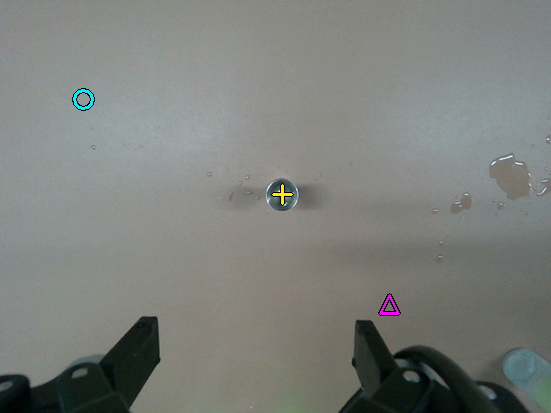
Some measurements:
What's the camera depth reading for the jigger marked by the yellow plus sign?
0.507 m
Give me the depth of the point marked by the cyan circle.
0.590 m
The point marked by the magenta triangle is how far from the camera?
0.644 m
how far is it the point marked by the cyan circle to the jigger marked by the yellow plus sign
0.403 m
